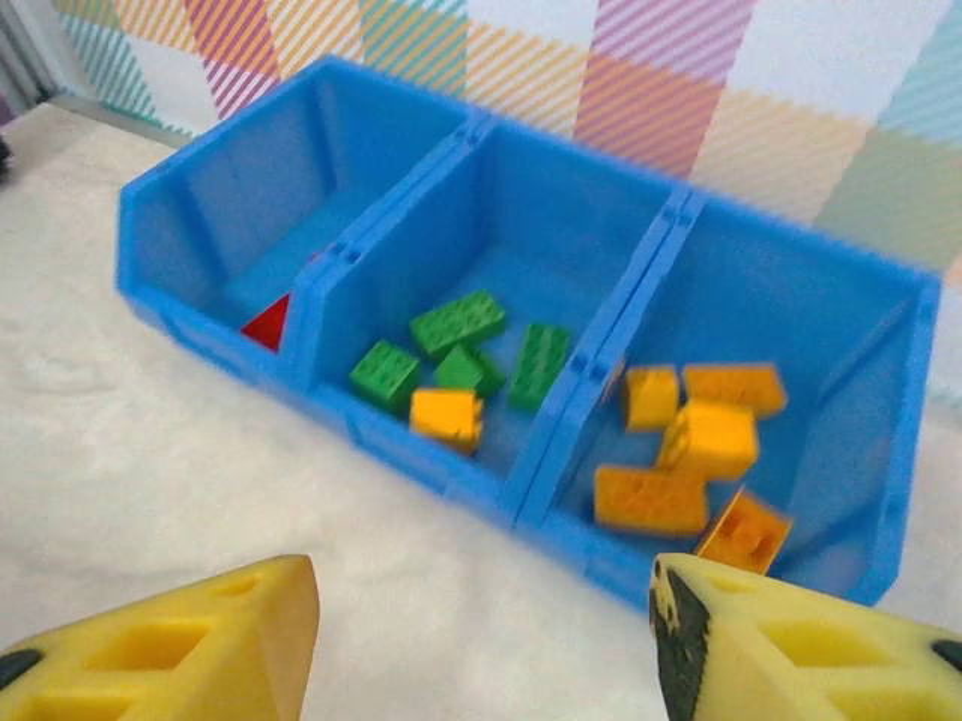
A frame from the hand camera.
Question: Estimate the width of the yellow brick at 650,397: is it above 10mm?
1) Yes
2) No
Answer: 1) Yes

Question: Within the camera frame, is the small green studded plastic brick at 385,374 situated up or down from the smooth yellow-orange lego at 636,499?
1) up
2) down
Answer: 1) up

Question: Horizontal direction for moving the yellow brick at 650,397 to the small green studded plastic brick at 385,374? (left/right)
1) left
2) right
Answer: 1) left

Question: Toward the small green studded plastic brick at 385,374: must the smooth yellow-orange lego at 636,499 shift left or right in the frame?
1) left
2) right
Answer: 1) left

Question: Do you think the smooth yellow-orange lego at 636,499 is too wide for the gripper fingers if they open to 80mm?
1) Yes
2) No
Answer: 2) No

